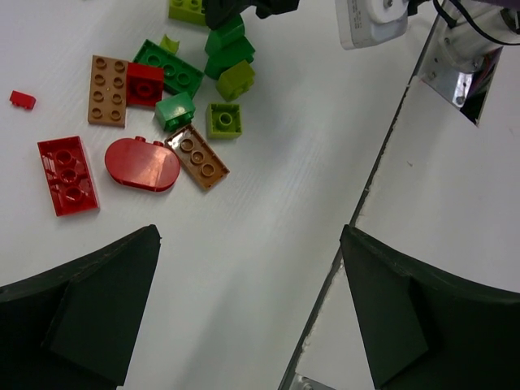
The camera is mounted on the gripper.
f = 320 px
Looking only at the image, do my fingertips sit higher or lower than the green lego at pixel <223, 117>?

The fingertips are lower in the image.

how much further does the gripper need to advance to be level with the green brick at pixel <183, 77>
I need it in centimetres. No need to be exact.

The green brick at pixel <183, 77> is 22 centimetres ahead.

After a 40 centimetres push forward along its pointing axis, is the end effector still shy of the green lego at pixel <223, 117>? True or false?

False.

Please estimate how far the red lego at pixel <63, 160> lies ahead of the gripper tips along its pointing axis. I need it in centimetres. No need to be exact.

About 12 centimetres, forward only.

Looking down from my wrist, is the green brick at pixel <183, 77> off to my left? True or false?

True.

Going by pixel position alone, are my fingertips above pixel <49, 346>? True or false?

True.

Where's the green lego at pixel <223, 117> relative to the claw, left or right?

Left.

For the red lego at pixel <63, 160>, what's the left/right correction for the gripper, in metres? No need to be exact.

From here, 0.16 metres to the left.

